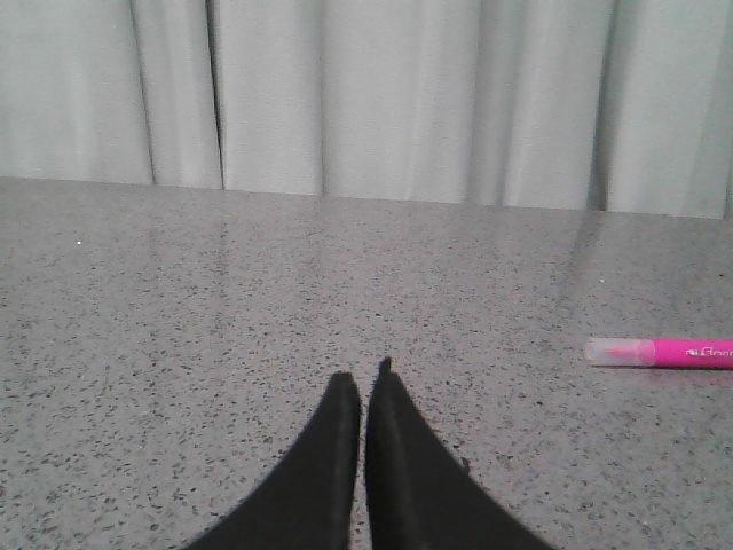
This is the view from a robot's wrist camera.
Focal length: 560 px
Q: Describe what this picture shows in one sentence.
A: A dark two-pronged gripper reaches over a grey speckled surface with a pink pen-like object at the right edge and a pale, vertically folded backdrop behind.
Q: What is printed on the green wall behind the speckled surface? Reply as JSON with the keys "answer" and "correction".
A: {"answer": null, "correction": "The backdrop is not green; it is a plain pale grey or white curtain-like covering with vertical folds and no visible print."}
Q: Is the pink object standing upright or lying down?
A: It is lying down on its side.
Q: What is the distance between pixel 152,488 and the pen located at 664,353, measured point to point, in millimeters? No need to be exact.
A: roughly 268 millimetres
